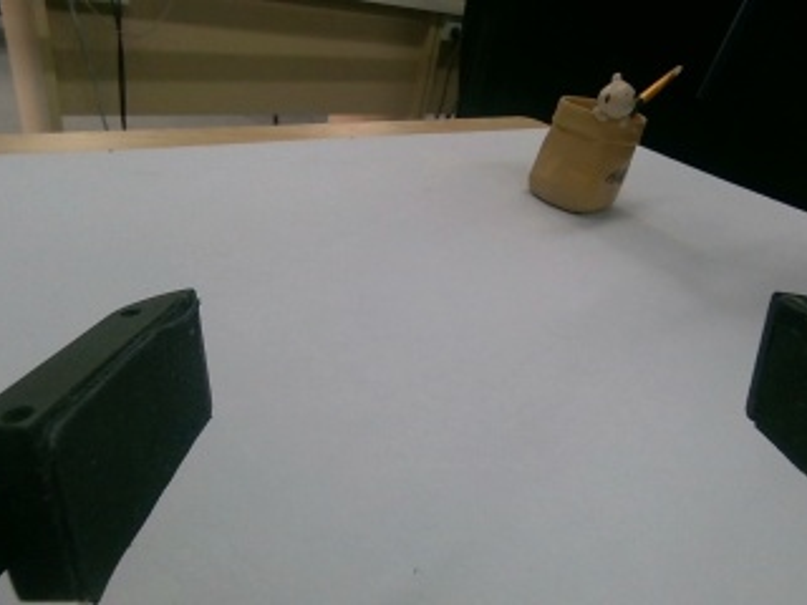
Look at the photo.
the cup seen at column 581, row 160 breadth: 71 mm
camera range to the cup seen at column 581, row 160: 423 mm
